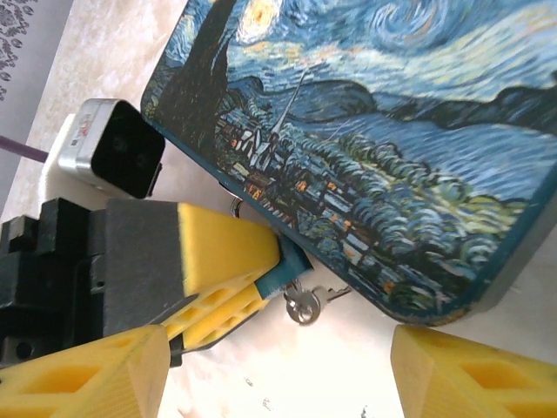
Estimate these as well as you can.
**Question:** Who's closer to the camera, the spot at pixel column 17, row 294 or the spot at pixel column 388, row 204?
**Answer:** the spot at pixel column 388, row 204

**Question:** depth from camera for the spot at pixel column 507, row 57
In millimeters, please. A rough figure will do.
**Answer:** roughly 76 millimetres

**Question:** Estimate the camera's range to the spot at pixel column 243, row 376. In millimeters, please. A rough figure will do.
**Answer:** roughly 190 millimetres

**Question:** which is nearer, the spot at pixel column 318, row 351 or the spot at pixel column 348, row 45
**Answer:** the spot at pixel column 348, row 45

